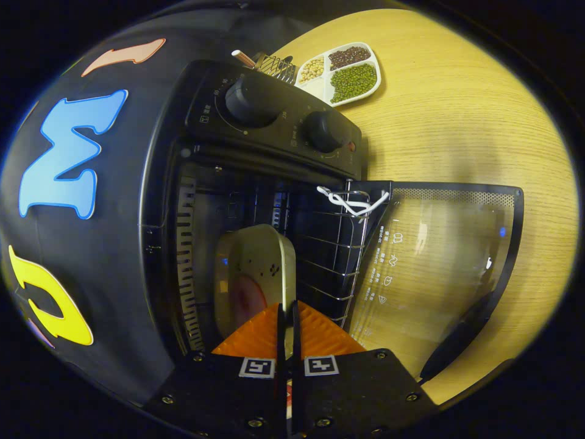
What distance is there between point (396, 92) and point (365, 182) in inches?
5.44

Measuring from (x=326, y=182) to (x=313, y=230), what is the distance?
0.054 m

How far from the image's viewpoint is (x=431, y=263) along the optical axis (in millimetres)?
133

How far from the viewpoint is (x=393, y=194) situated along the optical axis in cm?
13.1

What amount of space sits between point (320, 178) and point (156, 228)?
121mm

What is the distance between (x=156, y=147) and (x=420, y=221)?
0.643 feet

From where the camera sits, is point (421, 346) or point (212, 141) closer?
point (212, 141)

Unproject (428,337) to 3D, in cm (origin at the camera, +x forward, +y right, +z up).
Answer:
(11.6, 13.1, -12.5)

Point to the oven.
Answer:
(210, 183)

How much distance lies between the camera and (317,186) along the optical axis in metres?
0.158

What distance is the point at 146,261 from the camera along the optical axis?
79 millimetres

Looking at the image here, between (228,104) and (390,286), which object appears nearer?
(228,104)

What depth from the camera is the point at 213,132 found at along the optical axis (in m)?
0.088

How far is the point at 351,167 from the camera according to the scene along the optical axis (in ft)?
0.543

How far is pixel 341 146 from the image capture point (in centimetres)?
13.6

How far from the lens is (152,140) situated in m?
0.070

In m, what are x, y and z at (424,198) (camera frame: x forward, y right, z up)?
(0.114, 0.093, 0.017)
